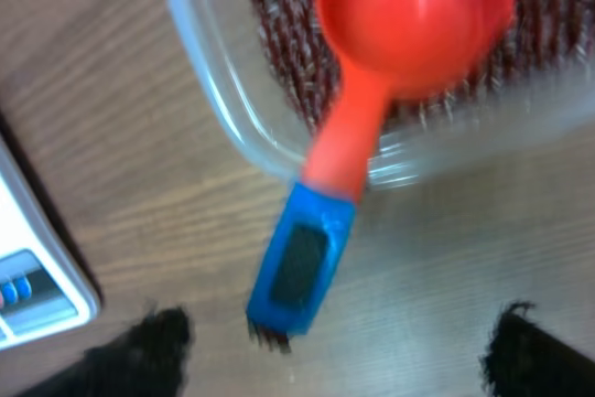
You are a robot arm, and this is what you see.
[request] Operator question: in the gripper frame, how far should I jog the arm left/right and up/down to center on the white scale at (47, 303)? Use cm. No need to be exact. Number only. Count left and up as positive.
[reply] (20, -9)
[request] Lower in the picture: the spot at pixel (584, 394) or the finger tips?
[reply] the spot at pixel (584, 394)
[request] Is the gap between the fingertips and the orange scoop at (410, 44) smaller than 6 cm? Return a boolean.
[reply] false
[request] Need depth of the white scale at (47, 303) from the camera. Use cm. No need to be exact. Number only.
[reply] 24
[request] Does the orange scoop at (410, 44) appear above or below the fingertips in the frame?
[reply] above
